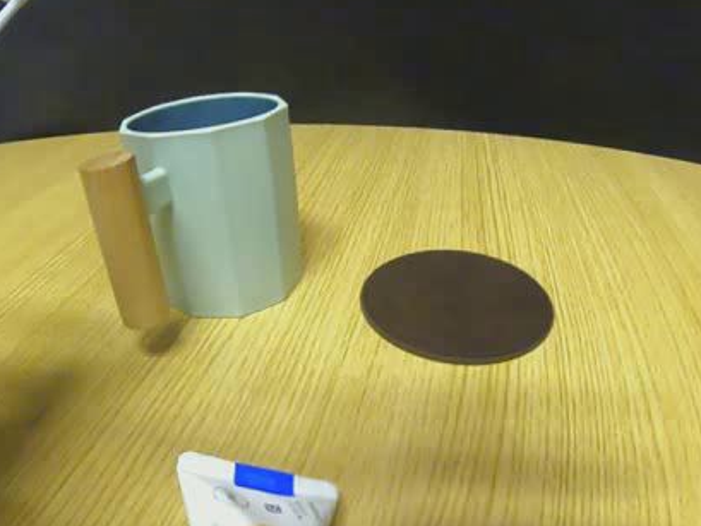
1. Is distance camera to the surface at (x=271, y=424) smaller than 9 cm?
nope
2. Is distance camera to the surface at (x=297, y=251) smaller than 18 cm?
nope
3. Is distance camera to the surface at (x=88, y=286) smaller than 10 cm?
nope
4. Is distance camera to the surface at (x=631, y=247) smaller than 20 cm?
nope
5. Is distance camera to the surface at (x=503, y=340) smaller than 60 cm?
yep
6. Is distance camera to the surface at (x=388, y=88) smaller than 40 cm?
nope
